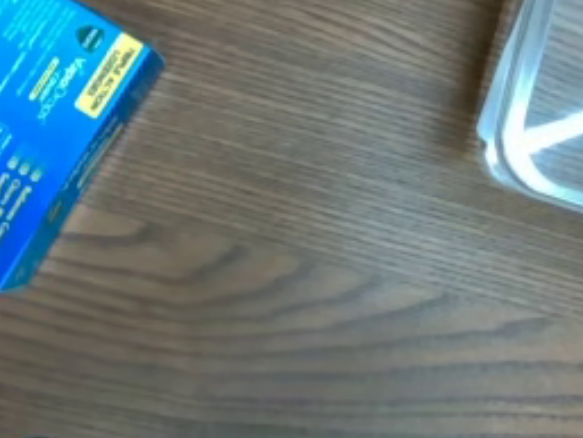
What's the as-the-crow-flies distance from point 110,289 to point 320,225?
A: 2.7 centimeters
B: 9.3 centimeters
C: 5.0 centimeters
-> B
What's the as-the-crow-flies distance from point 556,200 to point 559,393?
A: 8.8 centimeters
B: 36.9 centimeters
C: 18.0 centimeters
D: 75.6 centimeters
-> A
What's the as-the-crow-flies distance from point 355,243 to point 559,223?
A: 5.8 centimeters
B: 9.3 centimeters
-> B
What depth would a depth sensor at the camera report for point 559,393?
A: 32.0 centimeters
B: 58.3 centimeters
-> A
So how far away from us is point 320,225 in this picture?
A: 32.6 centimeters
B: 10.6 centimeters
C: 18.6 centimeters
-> A
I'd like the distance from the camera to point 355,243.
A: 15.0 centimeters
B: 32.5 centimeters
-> B
